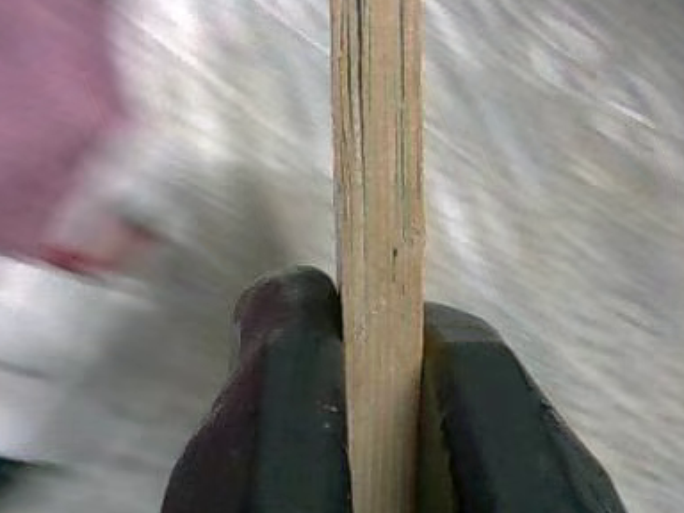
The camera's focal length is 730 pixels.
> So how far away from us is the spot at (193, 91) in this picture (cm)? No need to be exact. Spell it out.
thirty-three centimetres
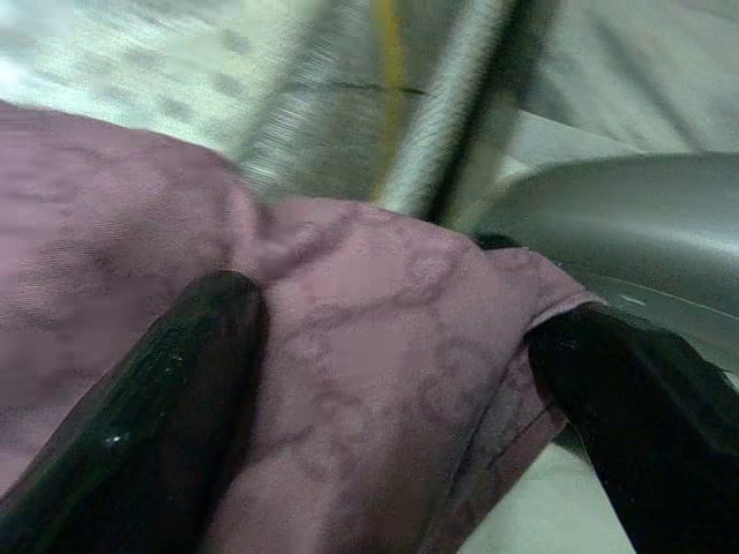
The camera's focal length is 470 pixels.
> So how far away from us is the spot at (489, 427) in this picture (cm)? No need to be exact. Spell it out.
ten centimetres
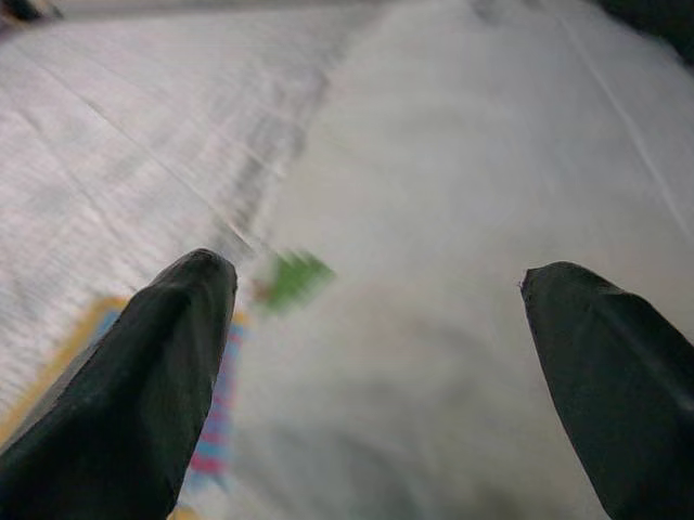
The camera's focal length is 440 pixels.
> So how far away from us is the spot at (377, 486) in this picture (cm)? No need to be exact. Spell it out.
sixteen centimetres
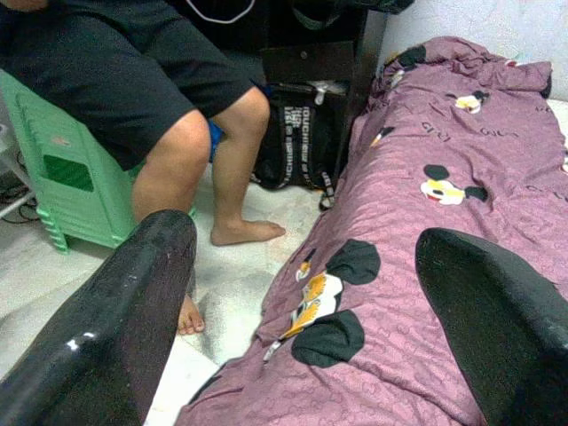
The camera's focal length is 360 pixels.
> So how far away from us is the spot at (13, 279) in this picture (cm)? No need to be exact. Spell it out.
one hundred one centimetres
